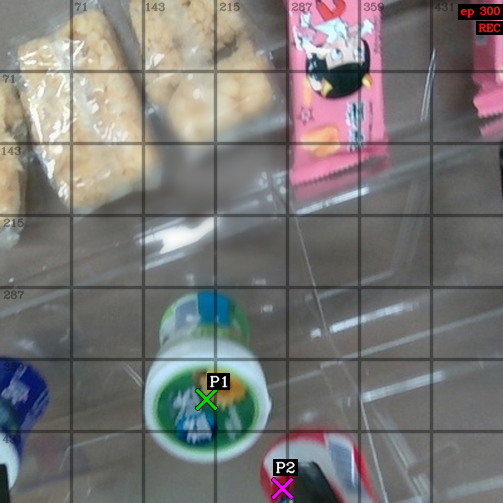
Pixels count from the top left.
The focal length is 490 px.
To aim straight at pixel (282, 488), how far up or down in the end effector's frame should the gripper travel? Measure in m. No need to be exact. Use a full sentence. The vertical component of pixel (282, 488)'s offset from the gripper axis, in the wrist image, is 0.04 metres down.
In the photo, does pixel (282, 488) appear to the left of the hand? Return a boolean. false
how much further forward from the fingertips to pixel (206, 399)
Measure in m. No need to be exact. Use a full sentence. In the pointing direction, the distance still to close between the jaws and pixel (206, 399) is 0.05 metres.
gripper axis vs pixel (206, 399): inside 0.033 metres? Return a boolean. true
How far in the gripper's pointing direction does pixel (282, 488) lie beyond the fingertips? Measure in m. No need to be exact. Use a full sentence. Depth-wise, along the approach, pixel (282, 488) lies in front of the fingers by 0.05 metres.
